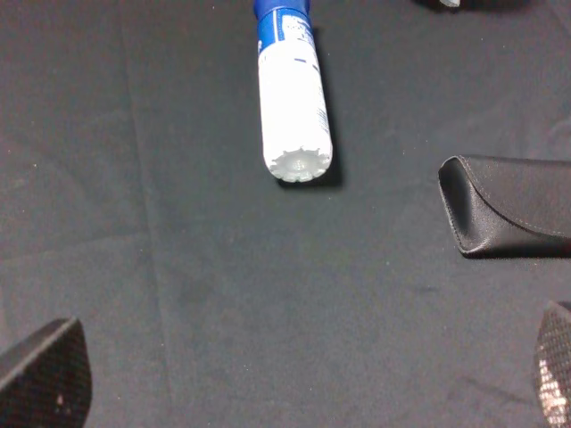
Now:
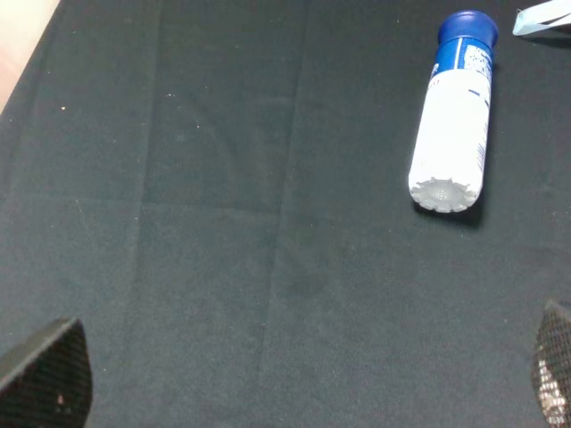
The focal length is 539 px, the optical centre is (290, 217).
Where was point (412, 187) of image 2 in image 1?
[270, 166]
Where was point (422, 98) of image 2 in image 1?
[257, 77]
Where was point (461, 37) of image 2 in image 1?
[275, 9]
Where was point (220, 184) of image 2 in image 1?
[76, 218]
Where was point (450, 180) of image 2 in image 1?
[301, 149]
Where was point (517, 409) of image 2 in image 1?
[419, 340]
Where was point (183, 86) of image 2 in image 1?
[6, 127]
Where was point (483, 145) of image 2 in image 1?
[322, 108]
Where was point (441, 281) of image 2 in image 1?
[321, 246]
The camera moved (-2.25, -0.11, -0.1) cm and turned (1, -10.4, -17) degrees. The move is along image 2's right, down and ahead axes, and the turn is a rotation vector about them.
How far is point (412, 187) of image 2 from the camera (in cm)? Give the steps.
Same point in image 1: (270, 166)
Lens distortion: small
Without the rotation = (270, 166) rotated by (-1, 10.4, 17) degrees = (382, 186)
Parallax in x = 382 - 412 = -30 px
Pixels from centre = 382 - 290 = 92 px
Depth = (focal length · move right - pixels from centre · move ahead) / parallax = (539 · (-2.25) - 92 · (-0.1)) / (-30) = (-1212.75 - (-9.2)) / (-30) = -1203.55 / (-30) = 40.1 cm
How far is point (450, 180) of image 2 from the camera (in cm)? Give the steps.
Same point in image 1: (301, 149)
Lens distortion: small
Without the rotation = (301, 149) rotated by (-1, 10.4, 17) degrees = (417, 178)
Parallax in x = 417 - 450 = -33 px
Pixels from centre = 417 - 290 = 127 px
Depth = (focal length · move right - pixels from centre · move ahead) / parallax = (539 · (-2.25) - 127 · (-0.1)) / (-33) = (-1212.75 - (-12.7)) / (-33) = -1200.05 / (-33) = 36.4 cm
